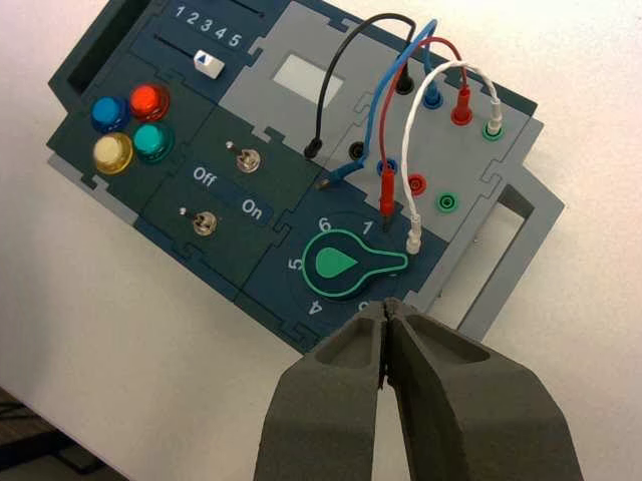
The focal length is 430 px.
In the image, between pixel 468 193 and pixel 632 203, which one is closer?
pixel 468 193

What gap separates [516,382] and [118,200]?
12.55 inches

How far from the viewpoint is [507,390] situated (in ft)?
0.244

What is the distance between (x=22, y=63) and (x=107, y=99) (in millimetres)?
250

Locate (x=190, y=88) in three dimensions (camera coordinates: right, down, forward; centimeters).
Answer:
(-9.8, -11.6, 33.3)

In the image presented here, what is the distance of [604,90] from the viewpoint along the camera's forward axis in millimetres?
336

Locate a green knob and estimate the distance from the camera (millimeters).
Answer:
(338,264), 256 millimeters

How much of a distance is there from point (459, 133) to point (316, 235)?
11.6 centimetres

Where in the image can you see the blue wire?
(378,95)

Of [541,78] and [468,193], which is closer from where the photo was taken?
[468,193]

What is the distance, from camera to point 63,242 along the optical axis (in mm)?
443

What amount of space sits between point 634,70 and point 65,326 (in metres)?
0.560

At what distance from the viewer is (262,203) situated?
0.299m

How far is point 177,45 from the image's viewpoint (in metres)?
0.343

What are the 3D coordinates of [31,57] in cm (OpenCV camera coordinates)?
(-31.9, -20.3, 49.9)

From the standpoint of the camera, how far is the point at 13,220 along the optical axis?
1.523ft

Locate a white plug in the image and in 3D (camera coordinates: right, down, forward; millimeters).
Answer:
(414, 241), at (53, 0, 238)

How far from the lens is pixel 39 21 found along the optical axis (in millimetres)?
505

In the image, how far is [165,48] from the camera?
34.6 centimetres

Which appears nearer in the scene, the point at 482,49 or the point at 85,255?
the point at 482,49

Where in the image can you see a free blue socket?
(396,162)

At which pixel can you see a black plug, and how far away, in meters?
(313, 147), 0.273 meters
